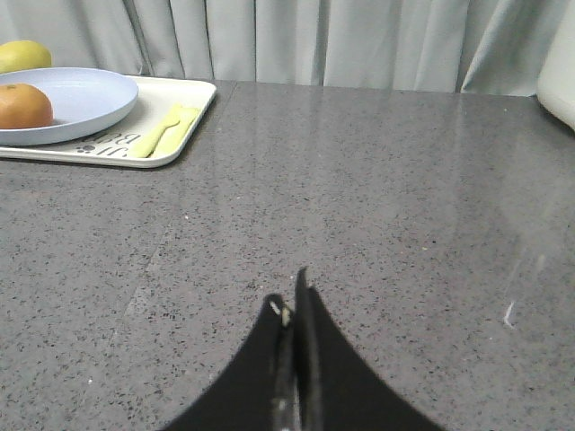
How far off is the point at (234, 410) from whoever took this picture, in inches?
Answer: About 2.6 inches from the camera.
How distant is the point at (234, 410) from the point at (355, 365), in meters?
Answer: That's roughly 0.024 meters.
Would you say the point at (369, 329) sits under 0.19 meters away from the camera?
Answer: nope
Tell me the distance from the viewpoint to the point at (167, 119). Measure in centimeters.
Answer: Depth: 57.1 centimeters.
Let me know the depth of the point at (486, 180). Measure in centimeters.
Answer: Roughly 48.3 centimeters.
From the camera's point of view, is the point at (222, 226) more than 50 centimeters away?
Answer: nope
